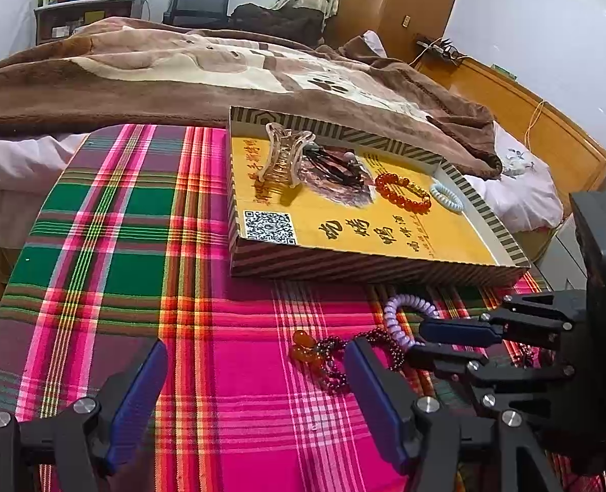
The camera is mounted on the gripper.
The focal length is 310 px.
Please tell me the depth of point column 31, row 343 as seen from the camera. 11.7 centimeters
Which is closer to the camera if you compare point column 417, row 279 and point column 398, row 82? point column 417, row 279
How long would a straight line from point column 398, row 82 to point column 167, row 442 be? 168.5 centimeters
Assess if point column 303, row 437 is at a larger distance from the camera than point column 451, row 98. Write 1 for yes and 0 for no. 0
